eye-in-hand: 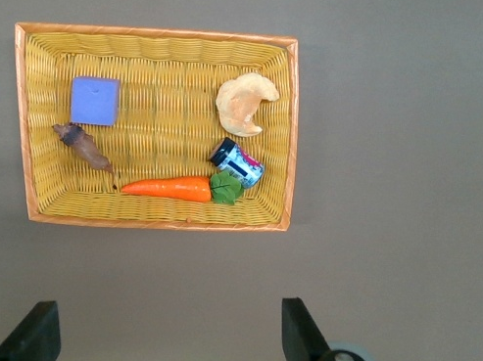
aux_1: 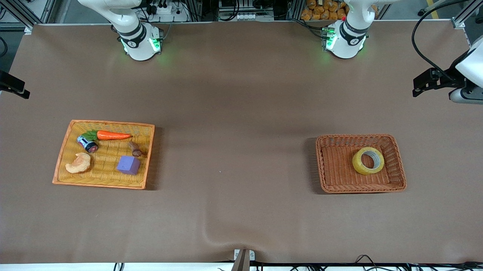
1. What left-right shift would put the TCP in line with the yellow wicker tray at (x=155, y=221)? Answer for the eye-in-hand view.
left: 5 cm
